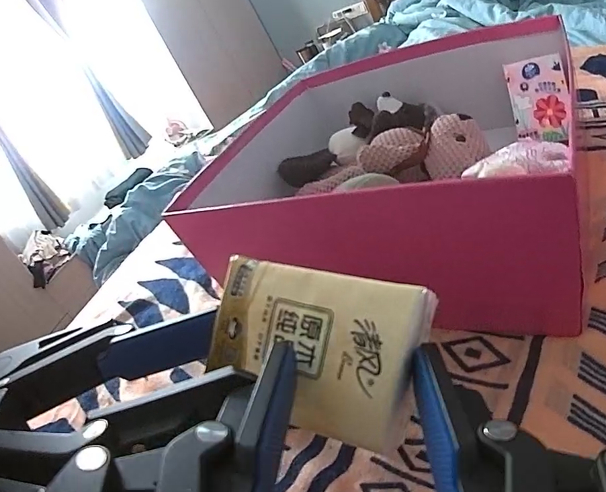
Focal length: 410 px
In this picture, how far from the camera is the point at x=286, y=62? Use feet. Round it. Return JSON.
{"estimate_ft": 9}
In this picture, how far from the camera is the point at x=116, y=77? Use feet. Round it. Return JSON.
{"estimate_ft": 8}
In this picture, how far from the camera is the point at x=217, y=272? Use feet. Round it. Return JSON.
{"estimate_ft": 1}
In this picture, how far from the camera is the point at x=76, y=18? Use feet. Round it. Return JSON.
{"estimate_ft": 7}
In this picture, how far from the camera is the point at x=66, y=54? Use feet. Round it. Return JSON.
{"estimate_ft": 7}
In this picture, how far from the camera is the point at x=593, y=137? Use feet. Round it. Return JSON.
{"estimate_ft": 1}
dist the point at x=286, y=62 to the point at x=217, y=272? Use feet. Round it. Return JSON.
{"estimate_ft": 10}
